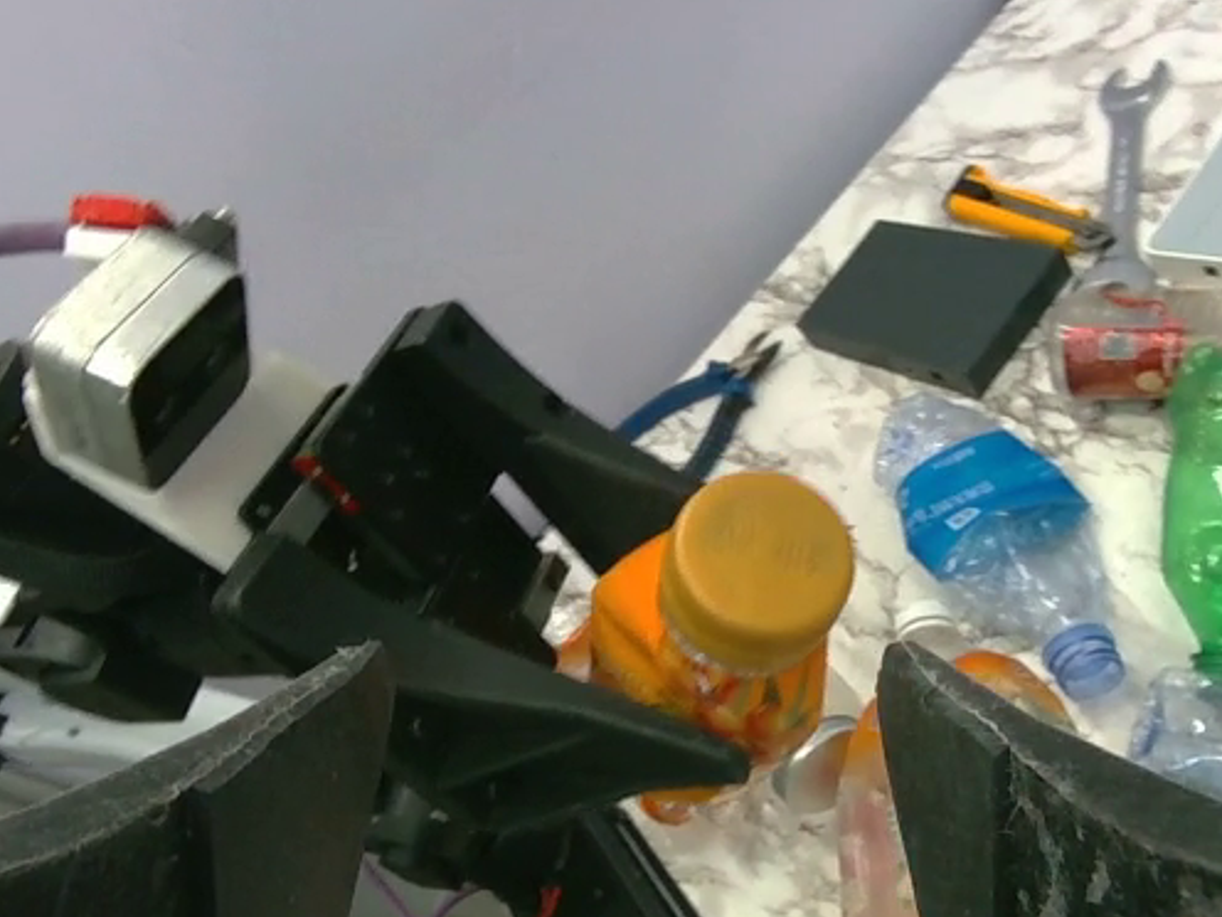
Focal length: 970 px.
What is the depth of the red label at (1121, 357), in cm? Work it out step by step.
True size ≈ 3.7 cm
Edge pixels: (1121, 327), (1123, 399)
Apparent size = sqrt((1123 - 1121)^2 + (399 - 327)^2) = 72 px
Depth = focal length * true size / apparent size = 970 * 3.7 / 72 = 49.8 cm
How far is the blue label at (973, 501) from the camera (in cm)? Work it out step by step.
True size ≈ 8.3 cm
Edge pixels: (906, 527), (1058, 470)
Apparent size = sqrt((1058 - 906)^2 + (527 - 470)^2) = 162 px
Depth = focal length * true size / apparent size = 970 * 8.3 / 162 = 49.7 cm
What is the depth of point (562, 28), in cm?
67.4
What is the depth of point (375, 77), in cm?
63.0
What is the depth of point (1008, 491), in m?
0.495
